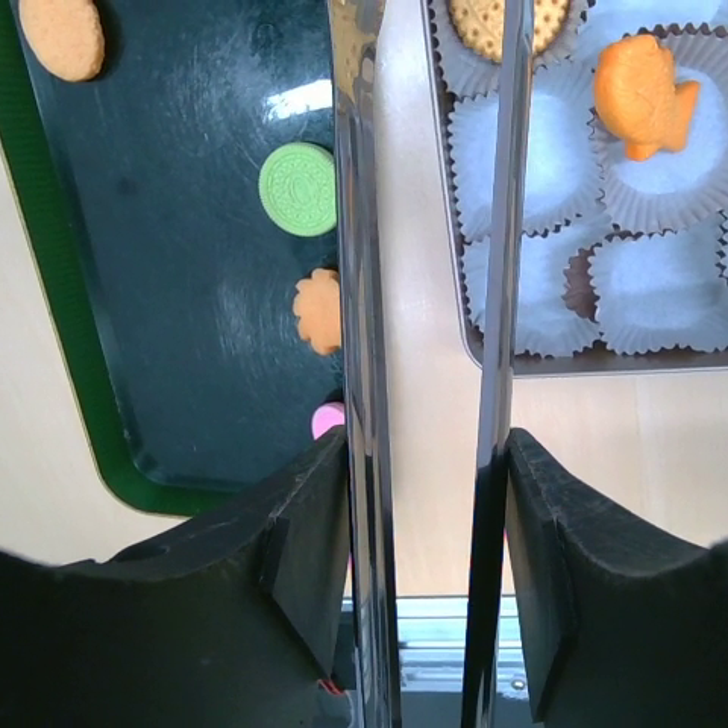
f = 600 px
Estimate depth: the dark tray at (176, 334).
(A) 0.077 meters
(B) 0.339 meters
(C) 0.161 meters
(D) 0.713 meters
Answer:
(B)
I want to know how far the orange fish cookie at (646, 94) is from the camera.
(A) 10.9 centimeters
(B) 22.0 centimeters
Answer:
(B)
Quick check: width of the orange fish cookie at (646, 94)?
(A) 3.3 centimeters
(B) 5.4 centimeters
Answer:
(A)
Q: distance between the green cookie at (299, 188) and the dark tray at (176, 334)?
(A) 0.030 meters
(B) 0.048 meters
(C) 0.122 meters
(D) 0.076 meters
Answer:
(C)
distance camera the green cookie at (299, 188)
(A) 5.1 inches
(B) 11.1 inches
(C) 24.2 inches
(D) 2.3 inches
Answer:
(B)
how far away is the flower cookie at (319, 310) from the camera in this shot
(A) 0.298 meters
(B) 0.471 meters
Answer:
(A)
